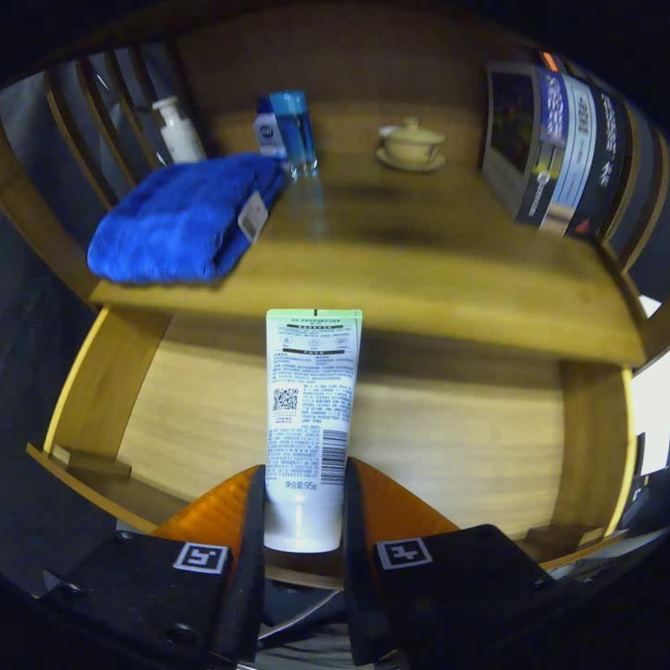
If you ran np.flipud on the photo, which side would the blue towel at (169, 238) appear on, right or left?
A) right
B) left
B

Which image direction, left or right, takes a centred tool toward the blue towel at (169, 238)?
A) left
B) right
A

